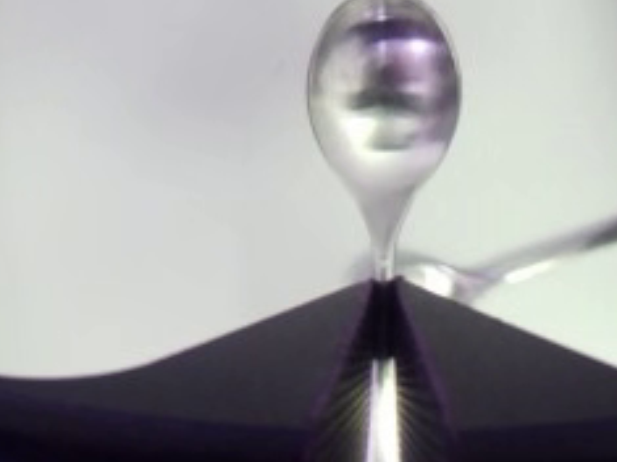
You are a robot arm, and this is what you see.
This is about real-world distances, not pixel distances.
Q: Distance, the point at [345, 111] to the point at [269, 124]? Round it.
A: 12 centimeters
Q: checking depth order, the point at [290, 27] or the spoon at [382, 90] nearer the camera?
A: The spoon at [382, 90]
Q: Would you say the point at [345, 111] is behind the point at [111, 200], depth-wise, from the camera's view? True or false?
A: False
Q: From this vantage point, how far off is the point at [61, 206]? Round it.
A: 23 centimeters
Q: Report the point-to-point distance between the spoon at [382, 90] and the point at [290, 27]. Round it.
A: 14 centimeters
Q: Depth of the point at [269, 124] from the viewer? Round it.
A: 22 centimeters
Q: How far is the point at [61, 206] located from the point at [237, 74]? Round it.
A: 9 centimeters
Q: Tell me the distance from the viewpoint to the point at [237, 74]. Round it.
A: 22 centimeters
